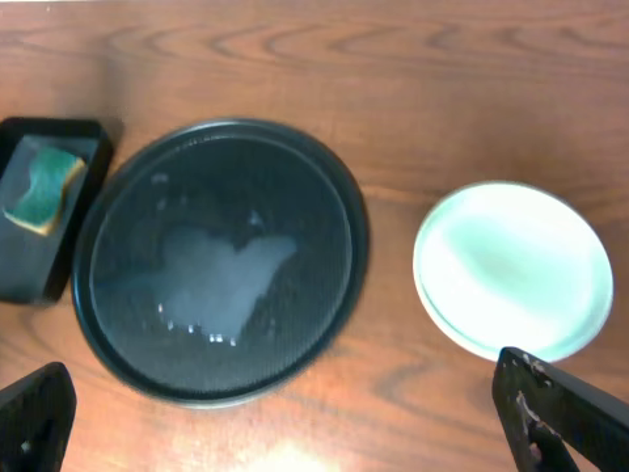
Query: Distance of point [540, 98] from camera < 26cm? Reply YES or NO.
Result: NO
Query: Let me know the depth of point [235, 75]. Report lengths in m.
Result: Point [235, 75] has a depth from the camera of 0.622m.
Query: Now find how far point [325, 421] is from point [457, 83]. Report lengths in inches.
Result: Measured in 3D, the distance from point [457, 83] to point [325, 421] is 17.7in.
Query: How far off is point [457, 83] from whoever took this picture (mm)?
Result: The camera is separated from point [457, 83] by 576mm.
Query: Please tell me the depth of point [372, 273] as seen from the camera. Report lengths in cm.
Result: From the lens, point [372, 273] is about 49.0cm away.
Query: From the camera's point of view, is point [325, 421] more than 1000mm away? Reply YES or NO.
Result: NO
